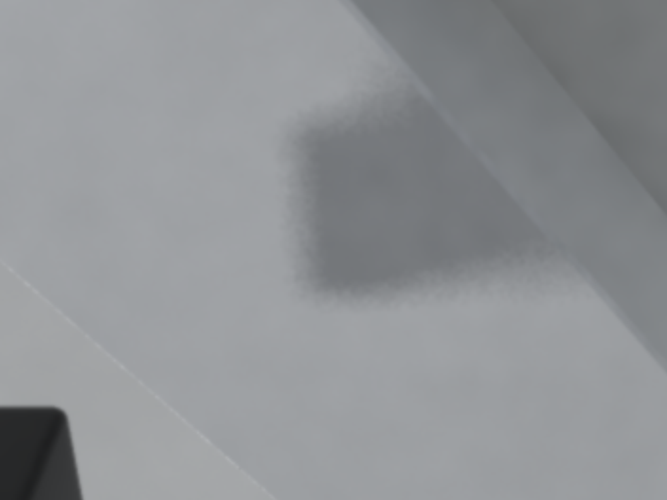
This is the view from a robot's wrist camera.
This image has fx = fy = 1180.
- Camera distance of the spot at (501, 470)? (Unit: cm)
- Around 14.3 centimeters.
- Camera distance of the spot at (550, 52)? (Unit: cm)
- Around 17.8 centimeters.
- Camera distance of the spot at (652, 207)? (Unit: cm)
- Around 18.3 centimeters.
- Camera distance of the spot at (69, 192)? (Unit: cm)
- Around 12.8 centimeters.
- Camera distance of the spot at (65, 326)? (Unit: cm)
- Around 21.1 centimeters.
